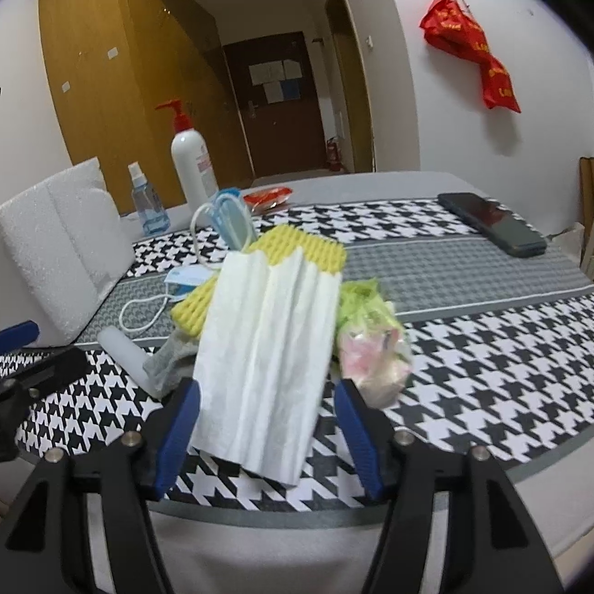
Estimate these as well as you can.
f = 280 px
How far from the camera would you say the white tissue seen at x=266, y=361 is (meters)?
0.131 meters.
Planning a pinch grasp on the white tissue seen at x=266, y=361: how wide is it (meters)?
Just about 0.066 meters.
